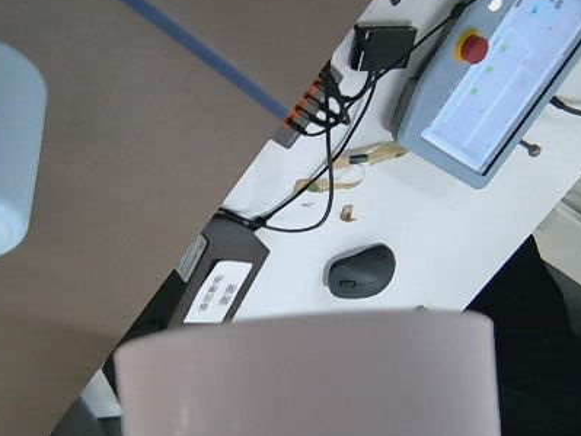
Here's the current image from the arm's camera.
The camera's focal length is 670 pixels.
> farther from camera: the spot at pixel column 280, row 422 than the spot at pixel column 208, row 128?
No
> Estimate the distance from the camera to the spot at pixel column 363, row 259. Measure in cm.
88.5 cm
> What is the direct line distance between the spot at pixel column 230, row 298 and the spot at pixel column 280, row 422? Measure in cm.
62.9 cm
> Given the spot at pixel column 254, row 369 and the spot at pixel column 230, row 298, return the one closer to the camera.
The spot at pixel column 254, row 369
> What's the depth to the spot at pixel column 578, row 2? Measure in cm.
81.3 cm
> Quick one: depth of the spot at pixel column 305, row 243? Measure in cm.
82.5 cm
